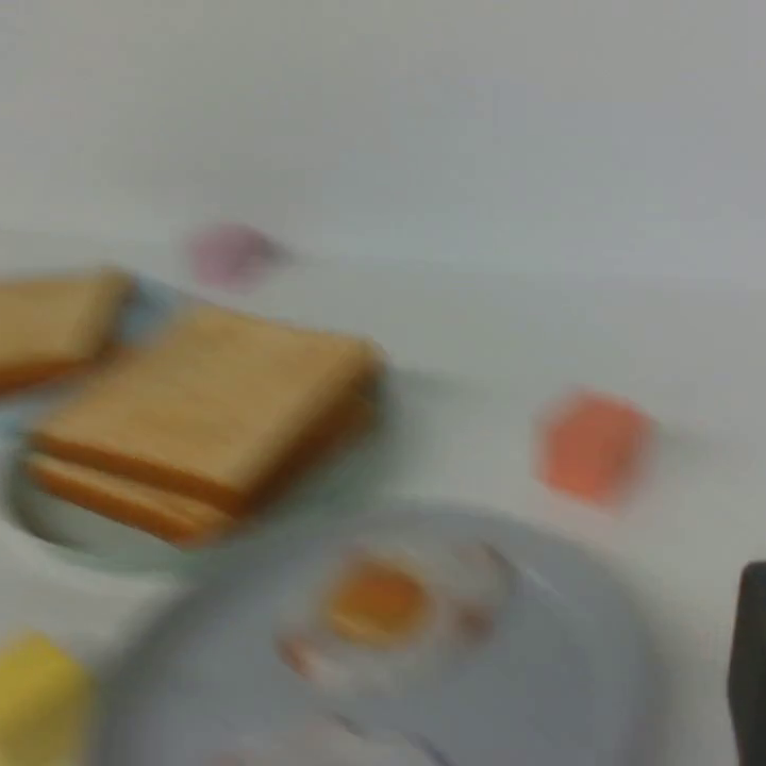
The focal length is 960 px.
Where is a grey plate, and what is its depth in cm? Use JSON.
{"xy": [542, 703], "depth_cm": 33.0}
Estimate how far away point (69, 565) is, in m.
0.424
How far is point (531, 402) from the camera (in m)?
0.503
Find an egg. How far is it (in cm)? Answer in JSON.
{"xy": [395, 618], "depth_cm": 35.3}
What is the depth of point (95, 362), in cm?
52.3
